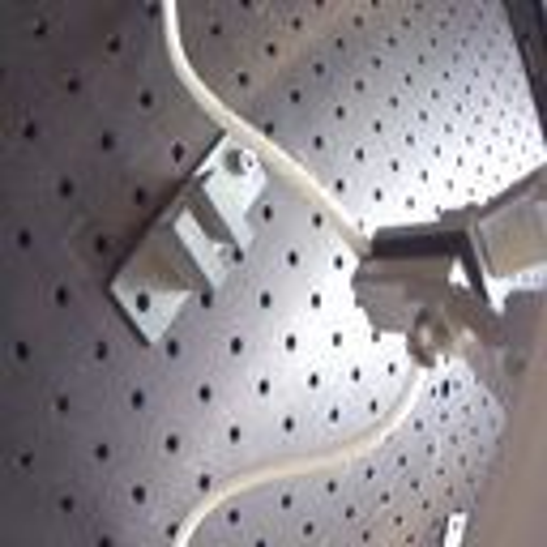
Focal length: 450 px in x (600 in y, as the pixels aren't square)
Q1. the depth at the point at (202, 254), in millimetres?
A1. 182 millimetres, roughly.

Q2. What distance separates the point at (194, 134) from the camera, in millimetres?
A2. Its depth is about 208 millimetres.

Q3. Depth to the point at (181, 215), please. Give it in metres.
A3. Estimated at 0.176 metres.

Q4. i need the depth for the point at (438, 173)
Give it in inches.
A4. Roughly 12.7 inches.

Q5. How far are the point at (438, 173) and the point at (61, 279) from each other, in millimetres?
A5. 266 millimetres

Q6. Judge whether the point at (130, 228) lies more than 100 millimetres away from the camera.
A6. Yes

